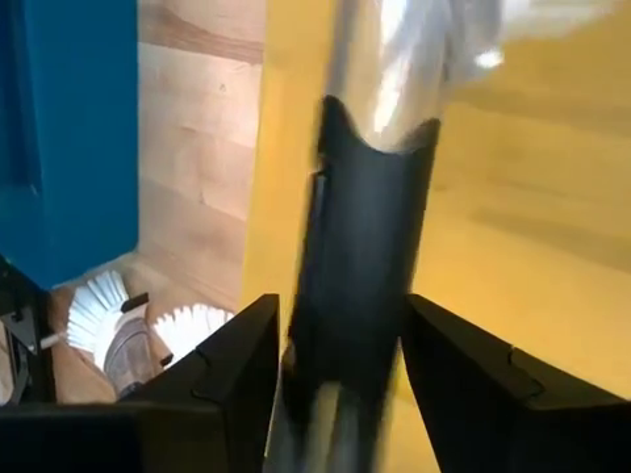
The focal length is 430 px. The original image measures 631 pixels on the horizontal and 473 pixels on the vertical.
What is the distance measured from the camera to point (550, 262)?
0.163 m

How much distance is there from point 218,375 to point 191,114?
224mm

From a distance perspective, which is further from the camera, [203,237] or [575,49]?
[203,237]

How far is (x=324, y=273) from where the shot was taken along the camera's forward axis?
0.292 feet

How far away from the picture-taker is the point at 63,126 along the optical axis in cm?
25.0

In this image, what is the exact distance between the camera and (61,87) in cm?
24.0

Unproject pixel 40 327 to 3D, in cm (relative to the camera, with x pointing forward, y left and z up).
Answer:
(45.4, 30.0, -10.0)

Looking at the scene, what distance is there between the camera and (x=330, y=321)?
0.291 ft

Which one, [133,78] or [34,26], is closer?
[34,26]

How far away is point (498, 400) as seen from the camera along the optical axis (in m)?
0.063

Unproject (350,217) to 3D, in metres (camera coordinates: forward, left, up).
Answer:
(0.087, -0.007, 0.004)

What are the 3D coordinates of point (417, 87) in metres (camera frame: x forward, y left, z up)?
(0.085, -0.020, 0.030)

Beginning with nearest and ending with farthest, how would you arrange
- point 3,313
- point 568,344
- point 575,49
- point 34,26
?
1. point 575,49
2. point 568,344
3. point 34,26
4. point 3,313

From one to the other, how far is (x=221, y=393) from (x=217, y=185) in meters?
0.212

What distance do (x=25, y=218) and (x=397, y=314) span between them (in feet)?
1.258

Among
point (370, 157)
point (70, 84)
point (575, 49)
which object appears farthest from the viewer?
point (70, 84)

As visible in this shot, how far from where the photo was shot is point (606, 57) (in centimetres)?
13.8

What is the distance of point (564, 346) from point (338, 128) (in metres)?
0.138

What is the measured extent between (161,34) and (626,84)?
23.9 centimetres

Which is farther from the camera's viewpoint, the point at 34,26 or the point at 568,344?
the point at 34,26

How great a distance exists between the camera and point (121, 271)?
34.8 cm

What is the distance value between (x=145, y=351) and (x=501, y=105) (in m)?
0.313

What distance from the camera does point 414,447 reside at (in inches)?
8.68
